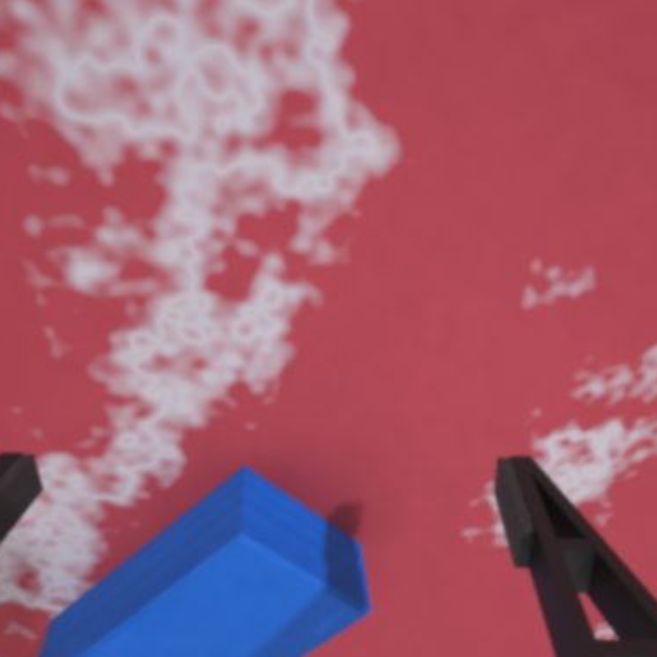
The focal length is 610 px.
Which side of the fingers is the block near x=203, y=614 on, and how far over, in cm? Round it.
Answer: 2 centimeters to the left.
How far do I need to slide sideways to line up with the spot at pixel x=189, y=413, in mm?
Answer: 22 millimeters to the left.
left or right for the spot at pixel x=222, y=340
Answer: Left.
